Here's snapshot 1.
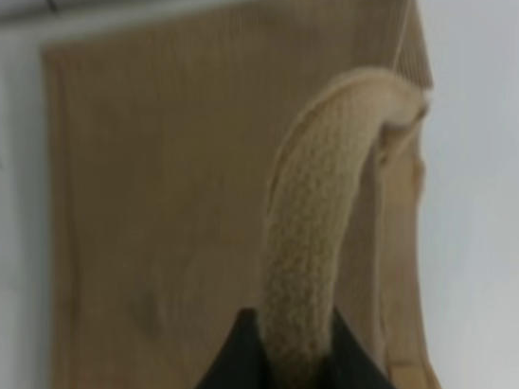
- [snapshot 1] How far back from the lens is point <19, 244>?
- about 43.7 cm
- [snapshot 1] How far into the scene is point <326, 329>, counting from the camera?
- about 10.4 cm
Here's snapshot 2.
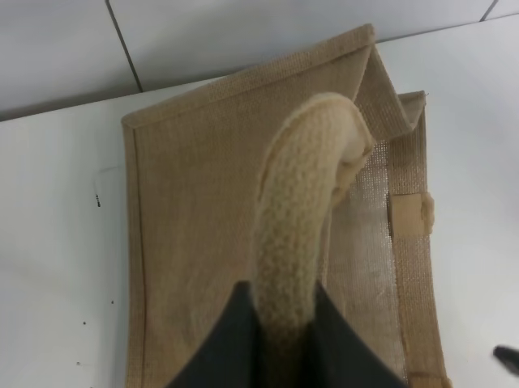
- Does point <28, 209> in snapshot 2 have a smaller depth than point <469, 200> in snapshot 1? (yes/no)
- no
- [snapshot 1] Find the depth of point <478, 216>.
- about 41.0 cm
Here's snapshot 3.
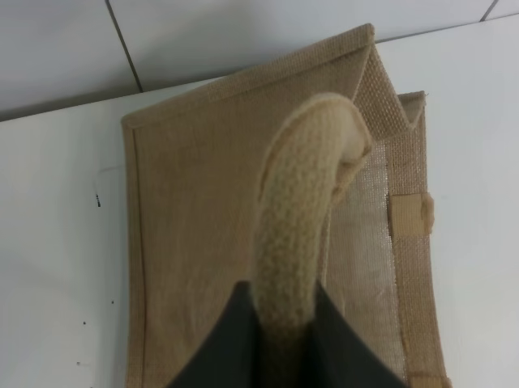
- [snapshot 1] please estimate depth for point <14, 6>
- about 44.0 cm
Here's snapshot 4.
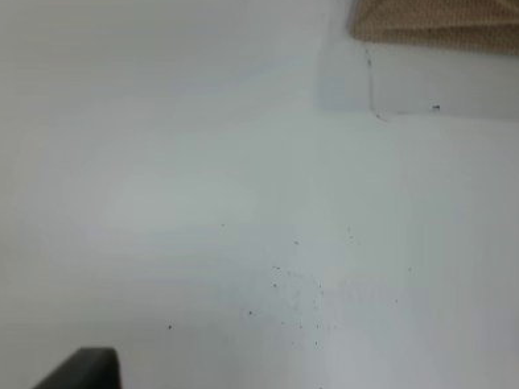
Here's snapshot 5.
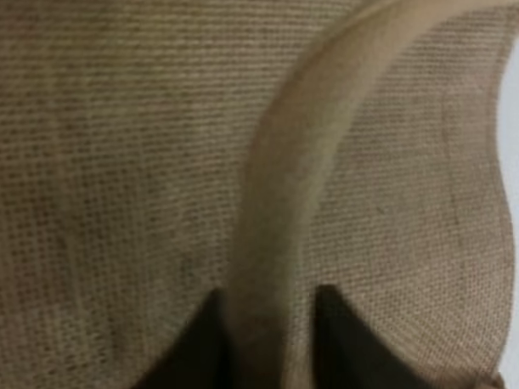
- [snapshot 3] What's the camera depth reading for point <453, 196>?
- about 48.1 cm
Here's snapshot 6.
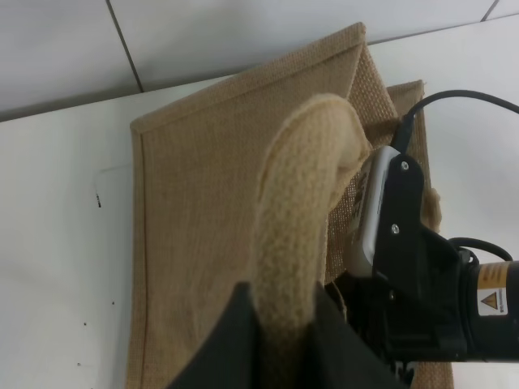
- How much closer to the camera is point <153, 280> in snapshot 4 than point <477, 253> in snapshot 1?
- 6.8 cm
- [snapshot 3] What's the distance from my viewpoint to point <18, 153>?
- about 50.2 cm
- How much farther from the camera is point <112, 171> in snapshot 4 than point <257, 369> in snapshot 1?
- 26.3 cm
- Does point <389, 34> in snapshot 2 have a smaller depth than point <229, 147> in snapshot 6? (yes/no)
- no
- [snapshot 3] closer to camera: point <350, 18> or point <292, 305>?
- point <292, 305>
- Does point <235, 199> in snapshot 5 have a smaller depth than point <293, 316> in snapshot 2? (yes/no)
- no
